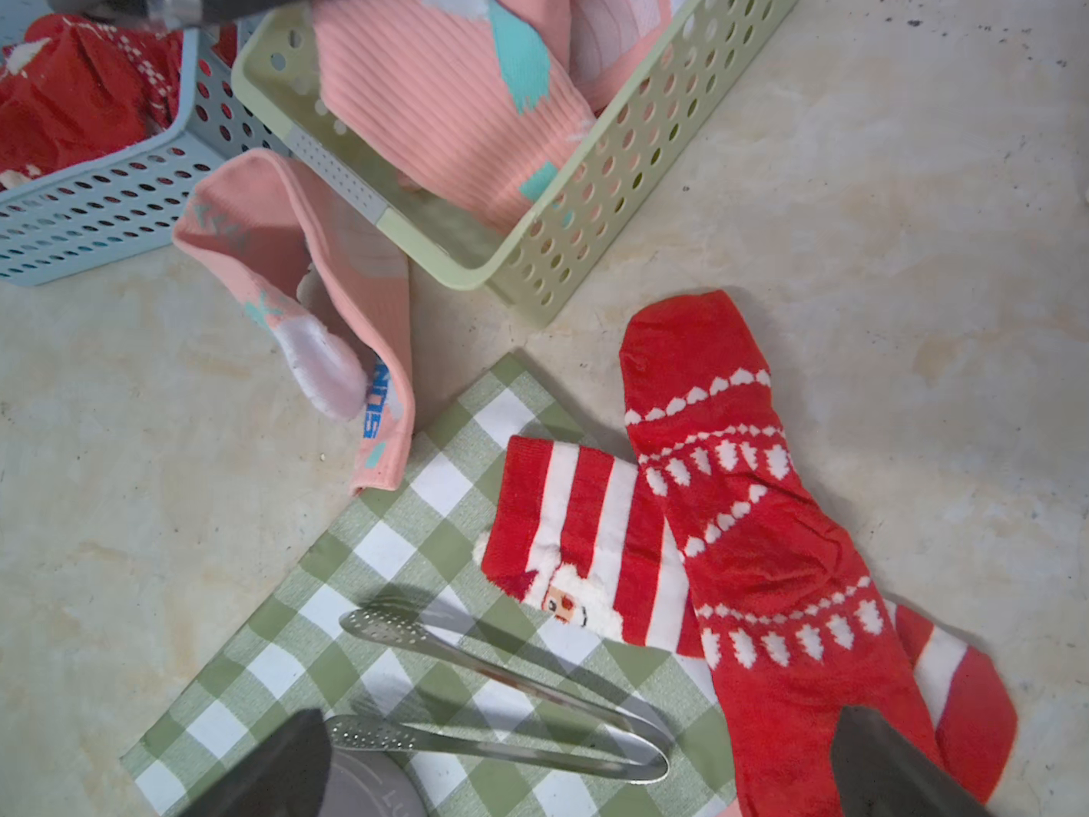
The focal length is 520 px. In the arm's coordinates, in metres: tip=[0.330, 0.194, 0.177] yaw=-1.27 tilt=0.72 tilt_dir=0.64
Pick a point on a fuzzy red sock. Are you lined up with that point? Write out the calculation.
Fuzzy red sock: pixel (802, 643)
Spot straight below the gripper: (677, 617)
Offset right in the image ≈ 0.050 m
Offset up in the image ≈ -0.006 m
Image right, in the arm's axes = (cos(yaw), sin(yaw)) = (cos(-1.27), sin(-1.27)) = (0.296, -0.955)
Image up, in the arm's axes = (-sin(yaw), cos(yaw)) = (0.955, 0.296)
Move = offset right * image right + offset up * image up = 0.050 * (0.296, -0.955) + (-0.006) * (0.955, 0.296) = (0.009, -0.050) m
Goal = tip + move = (0.330, 0.194) + (0.009, -0.050) = (0.339, 0.144) m
Distance to move = sqrt(0.009^2 + (-0.050)^2) = 0.051 m
Lined up (within 0.02 m)? 0.051 >= 0.02, so no
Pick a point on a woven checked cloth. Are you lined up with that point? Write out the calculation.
Woven checked cloth: pixel (392, 550)
Spot straight below the gripper: (677, 617)
Offset right in the image ≈ -0.152 m
Offset up in the image ≈ 0.025 m
Image right, in the arm's axes = (cos(yaw), sin(yaw)) = (cos(-1.27), sin(-1.27)) = (0.296, -0.955)
Image up, in the arm's axes = (-sin(yaw), cos(yaw)) = (0.955, 0.296)
Move = offset right * image right + offset up * image up = -0.152 * (0.296, -0.955) + 0.025 * (0.955, 0.296) = (-0.021, 0.153) m
Goal = tip + move = (0.330, 0.194) + (-0.021, 0.153) = (0.309, 0.347) m
Distance to move = sqrt((-0.021)^2 + 0.153^2) = 0.154 m
Lined up (within 0.02 m)? 0.154 >= 0.02, so no
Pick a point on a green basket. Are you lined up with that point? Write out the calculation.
Green basket: pixel (535, 266)
Spot straight below the gripper: (677, 617)
Offset right in the image ≈ -0.056 m
Offset up in the image ≈ 0.146 m
Image right, in the arm's axes = (cos(yaw), sin(yaw)) = (cos(-1.27), sin(-1.27)) = (0.296, -0.955)
Image up, in the arm's axes = (-sin(yaw), cos(yaw)) = (0.955, 0.296)
Move = offset right * image right + offset up * image up = -0.056 * (0.296, -0.955) + 0.146 * (0.955, 0.296) = (0.123, 0.097) m
Goal = tip + move = (0.330, 0.194) + (0.123, 0.097) = (0.453, 0.291) m
Distance to move = sqrt(0.123^2 + 0.097^2) = 0.157 m
Lined up (within 0.02 m)? 0.157 >= 0.02, so no
